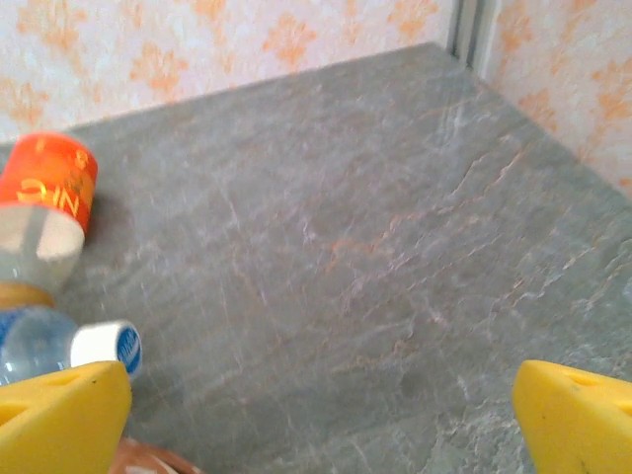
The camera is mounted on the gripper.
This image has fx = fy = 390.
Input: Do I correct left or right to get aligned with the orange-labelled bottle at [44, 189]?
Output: left
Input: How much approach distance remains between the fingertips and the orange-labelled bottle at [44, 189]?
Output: 18 cm
